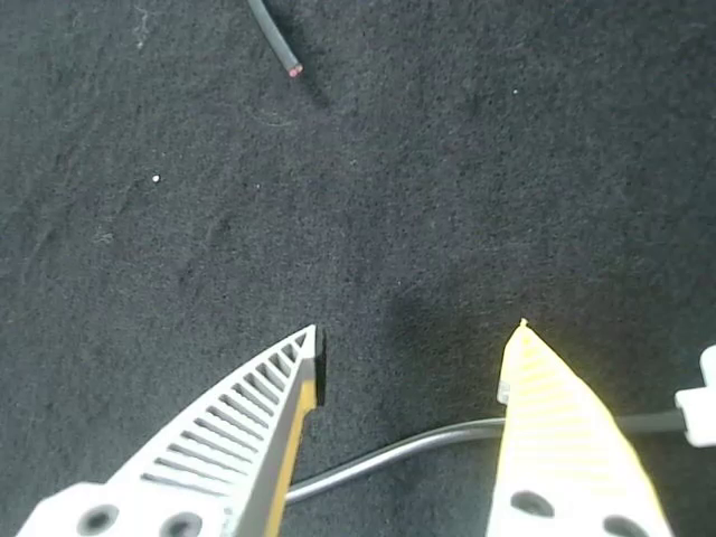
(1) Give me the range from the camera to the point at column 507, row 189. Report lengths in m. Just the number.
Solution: 0.13
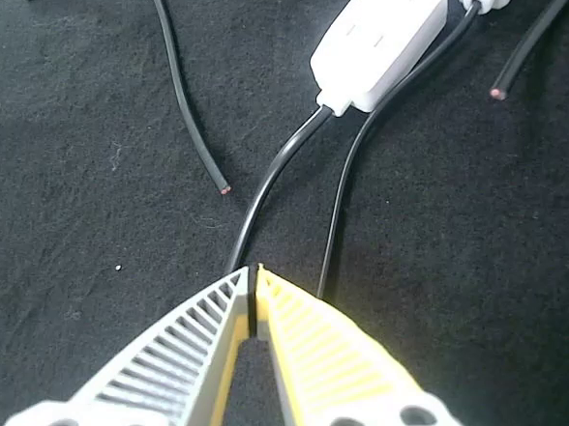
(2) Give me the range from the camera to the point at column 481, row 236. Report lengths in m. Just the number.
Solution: 0.14
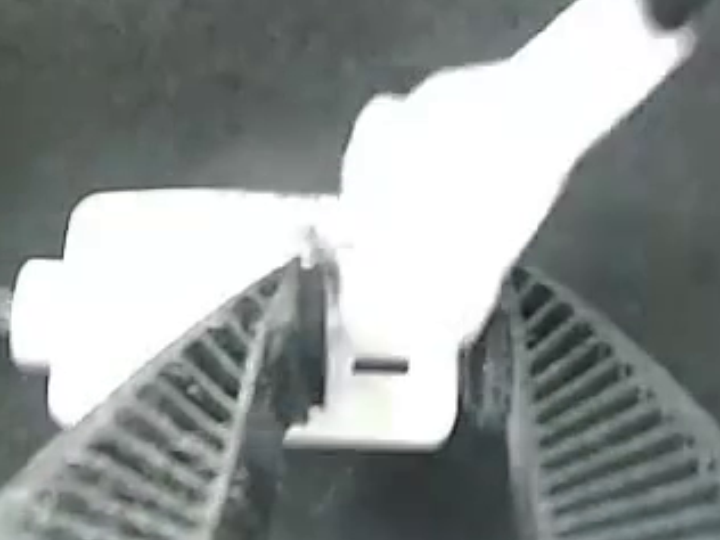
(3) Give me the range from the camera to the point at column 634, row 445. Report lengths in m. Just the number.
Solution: 0.10
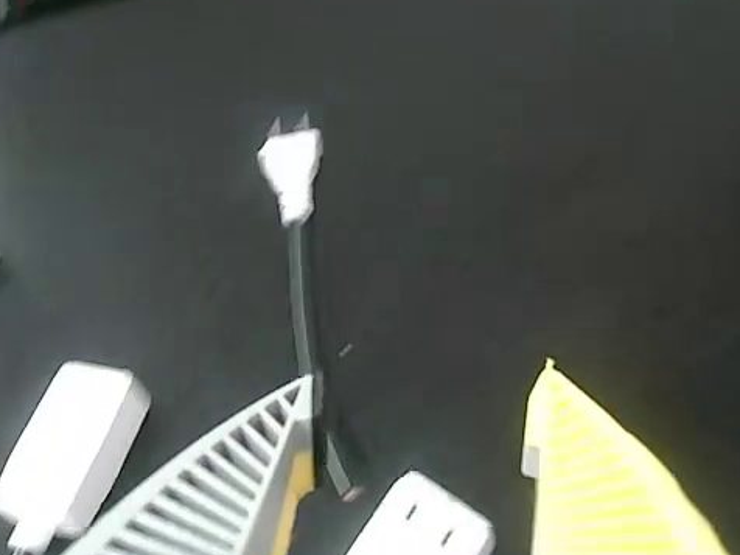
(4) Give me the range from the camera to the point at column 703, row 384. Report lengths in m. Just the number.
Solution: 0.24
